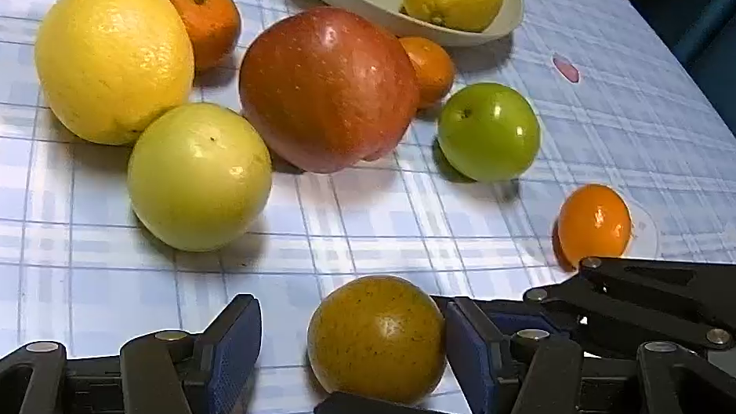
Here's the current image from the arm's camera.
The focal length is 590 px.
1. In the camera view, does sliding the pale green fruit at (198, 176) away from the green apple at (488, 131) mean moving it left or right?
Left
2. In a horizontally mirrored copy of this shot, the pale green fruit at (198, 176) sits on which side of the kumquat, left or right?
Right
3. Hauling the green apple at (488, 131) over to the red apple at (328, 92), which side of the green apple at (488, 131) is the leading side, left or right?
Left
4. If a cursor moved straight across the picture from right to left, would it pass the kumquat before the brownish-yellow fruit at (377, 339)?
Yes
